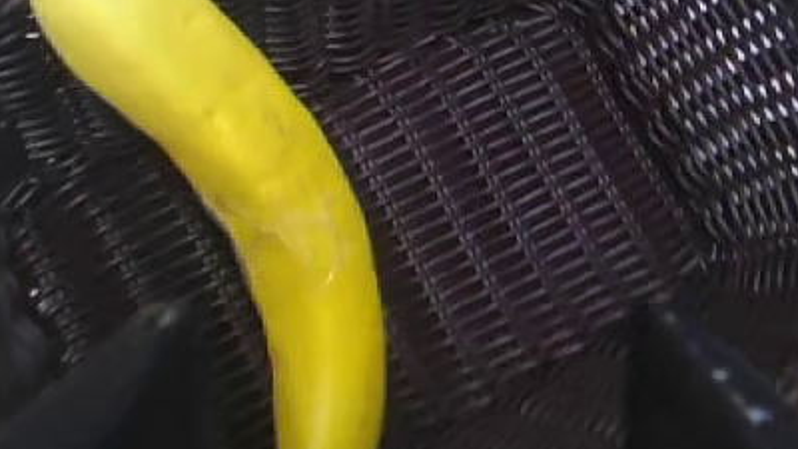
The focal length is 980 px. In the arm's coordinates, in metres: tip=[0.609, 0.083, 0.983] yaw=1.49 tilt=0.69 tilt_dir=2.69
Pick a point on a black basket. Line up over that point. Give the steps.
Black basket: pixel (793, 92)
Spot straight below the gripper: (217, 386)
Gap right in the picture ≈ 0.160 m
Gap up in the picture ≈ 0.089 m
Picture right, in the arm's axes = (cos(yaw), sin(yaw)) = (cos(1.49), sin(1.49)) = (0.081, 0.997)
Picture up, in the arm's axes = (-sin(yaw), cos(yaw)) = (-0.997, 0.081)
Move = gap right * picture right + gap up * picture up = 0.160 * (0.081, 0.997) + 0.089 * (-0.997, 0.081) = (-0.076, 0.167) m
Goal = tip + move = (0.609, 0.083) + (-0.076, 0.167) = (0.533, 0.250) m
Distance to move = sqrt((-0.076)^2 + 0.167^2) = 0.183 m
Lined up to begin with (within 0.02 m)? 0.183 >= 0.02, so no
